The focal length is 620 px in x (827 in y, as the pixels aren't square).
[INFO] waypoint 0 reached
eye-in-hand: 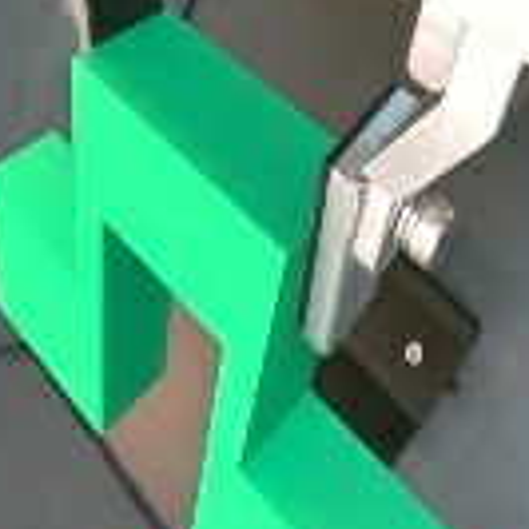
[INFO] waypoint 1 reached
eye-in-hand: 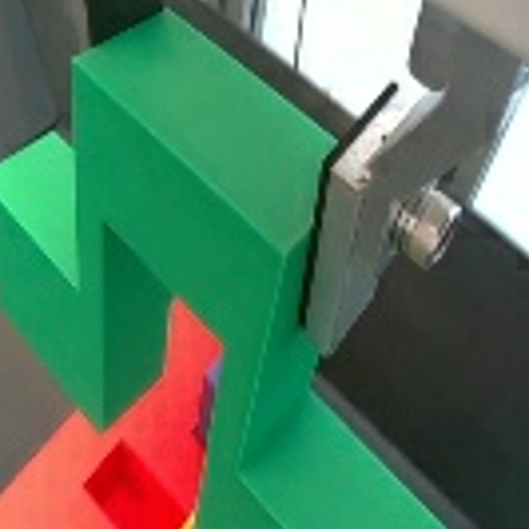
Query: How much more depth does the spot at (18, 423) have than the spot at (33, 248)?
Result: 251 mm.
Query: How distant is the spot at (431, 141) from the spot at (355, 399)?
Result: 402 mm.
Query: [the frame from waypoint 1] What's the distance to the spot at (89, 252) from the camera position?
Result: 162 mm.
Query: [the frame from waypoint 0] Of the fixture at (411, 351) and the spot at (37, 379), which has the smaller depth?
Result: The fixture at (411, 351).
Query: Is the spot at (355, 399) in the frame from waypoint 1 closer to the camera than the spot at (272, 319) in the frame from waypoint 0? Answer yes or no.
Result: No.
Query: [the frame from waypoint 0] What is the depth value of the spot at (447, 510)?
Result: 389 mm.
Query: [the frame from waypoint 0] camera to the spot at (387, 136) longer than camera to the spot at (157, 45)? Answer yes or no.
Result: No.
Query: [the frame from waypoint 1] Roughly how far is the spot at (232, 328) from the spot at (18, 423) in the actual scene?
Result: 358 mm.
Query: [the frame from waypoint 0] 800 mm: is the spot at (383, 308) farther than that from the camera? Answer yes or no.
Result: No.
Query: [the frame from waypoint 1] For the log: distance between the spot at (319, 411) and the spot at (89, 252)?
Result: 69 mm.
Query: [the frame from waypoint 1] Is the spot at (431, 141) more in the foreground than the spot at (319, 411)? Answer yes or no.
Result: Yes.
